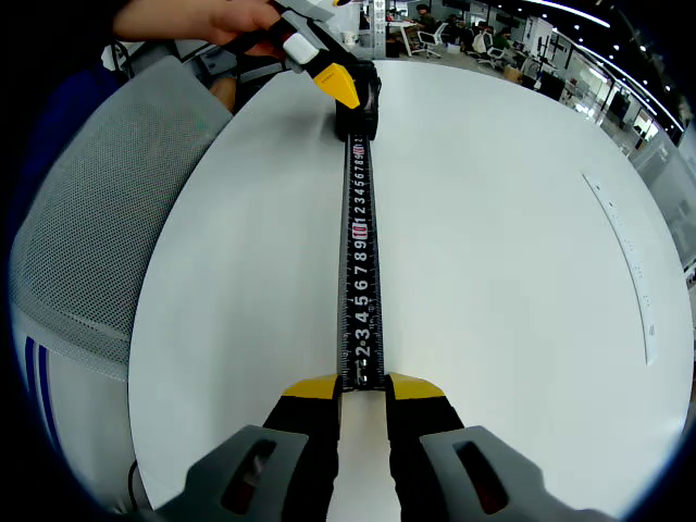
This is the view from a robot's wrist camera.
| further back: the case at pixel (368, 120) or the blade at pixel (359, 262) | the case |
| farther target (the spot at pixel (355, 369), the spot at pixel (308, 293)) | the spot at pixel (308, 293) |
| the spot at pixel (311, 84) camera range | 33 cm |
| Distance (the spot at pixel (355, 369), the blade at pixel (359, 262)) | 6 cm |
